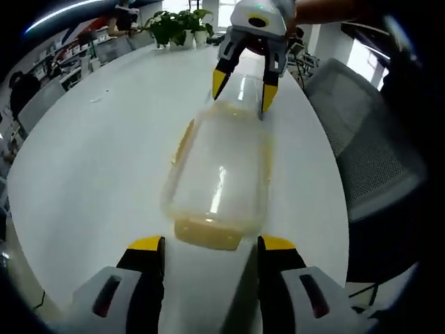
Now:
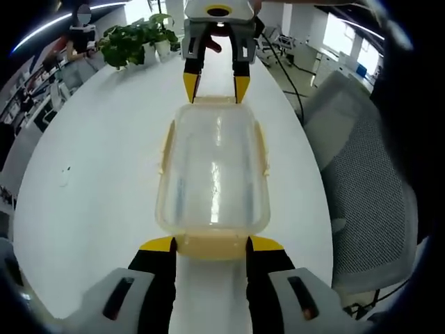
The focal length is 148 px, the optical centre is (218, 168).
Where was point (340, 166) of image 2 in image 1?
[336, 117]
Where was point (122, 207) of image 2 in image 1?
[155, 102]
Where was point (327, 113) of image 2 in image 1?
[325, 85]
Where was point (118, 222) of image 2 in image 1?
[147, 109]
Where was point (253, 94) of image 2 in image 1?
hidden
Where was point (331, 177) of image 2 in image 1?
[329, 125]
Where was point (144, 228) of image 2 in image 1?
[170, 111]
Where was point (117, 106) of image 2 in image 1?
[160, 64]
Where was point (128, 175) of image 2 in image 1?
[166, 89]
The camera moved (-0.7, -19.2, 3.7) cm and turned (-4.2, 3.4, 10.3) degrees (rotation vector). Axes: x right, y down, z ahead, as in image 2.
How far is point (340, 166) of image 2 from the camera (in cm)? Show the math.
Match in image 1: (336, 117)
Lens distortion: too large to triangulate
Depth by eye ≈ 23.0 cm
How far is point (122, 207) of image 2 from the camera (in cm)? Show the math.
Match in image 1: (155, 102)
Lens distortion: too large to triangulate
Depth by eye ≈ 20.5 cm
